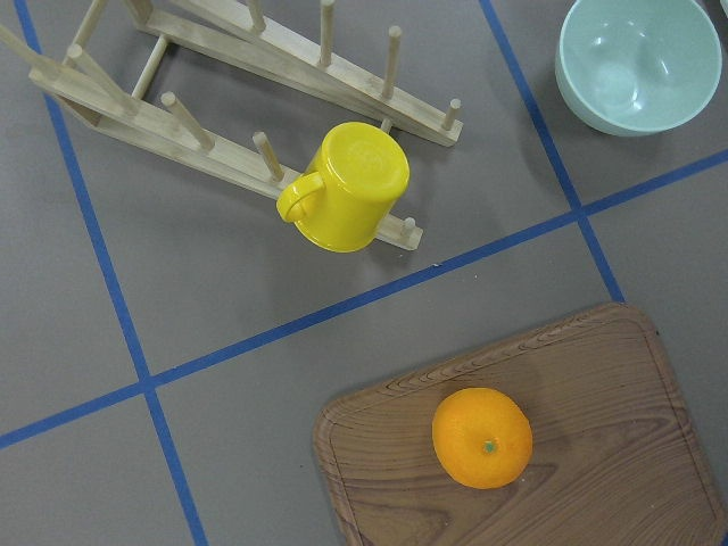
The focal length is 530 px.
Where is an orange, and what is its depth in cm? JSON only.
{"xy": [481, 431], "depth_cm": 38.2}
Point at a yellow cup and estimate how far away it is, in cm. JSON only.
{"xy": [355, 179], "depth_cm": 35.1}
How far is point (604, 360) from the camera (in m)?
0.44
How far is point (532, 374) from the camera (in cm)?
43.6
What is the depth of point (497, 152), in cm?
47.2
